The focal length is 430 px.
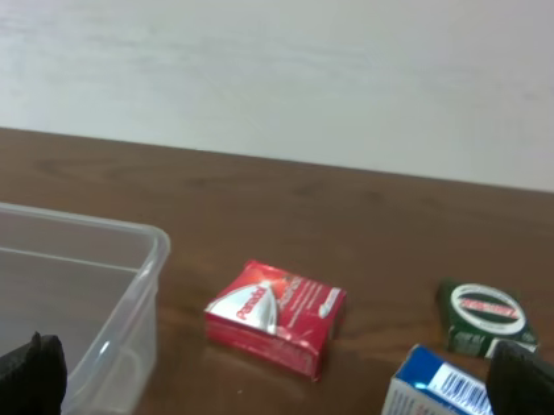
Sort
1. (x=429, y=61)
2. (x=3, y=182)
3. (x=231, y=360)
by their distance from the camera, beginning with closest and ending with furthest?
(x=231, y=360) → (x=3, y=182) → (x=429, y=61)

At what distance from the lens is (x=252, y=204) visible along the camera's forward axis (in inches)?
19.48

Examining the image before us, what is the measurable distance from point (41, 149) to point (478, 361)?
569mm

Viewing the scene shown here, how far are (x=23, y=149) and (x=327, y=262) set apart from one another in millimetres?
439

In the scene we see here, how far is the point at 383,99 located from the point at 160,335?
401 mm

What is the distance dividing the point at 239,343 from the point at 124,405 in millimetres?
84

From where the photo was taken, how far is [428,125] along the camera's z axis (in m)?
0.56

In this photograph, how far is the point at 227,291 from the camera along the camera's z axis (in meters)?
0.32

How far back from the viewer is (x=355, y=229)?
1.537 feet

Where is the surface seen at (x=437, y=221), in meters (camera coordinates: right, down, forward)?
(0.187, 0.017, 0.498)

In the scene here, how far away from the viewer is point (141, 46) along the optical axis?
21.55 inches

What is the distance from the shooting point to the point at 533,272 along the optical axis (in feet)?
1.40

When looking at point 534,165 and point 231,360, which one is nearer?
point 231,360

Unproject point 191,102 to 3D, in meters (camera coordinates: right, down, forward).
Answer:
(-0.114, -0.141, 0.575)

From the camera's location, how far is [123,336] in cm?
19.4

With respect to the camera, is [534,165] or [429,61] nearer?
[429,61]

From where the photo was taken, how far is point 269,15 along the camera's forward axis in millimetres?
516

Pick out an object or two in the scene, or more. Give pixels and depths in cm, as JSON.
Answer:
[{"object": "blue-white box", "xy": [446, 403], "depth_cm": 18.2}, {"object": "small green-black box", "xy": [488, 316], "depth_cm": 32.4}, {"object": "red box", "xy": [273, 315], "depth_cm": 29.7}]
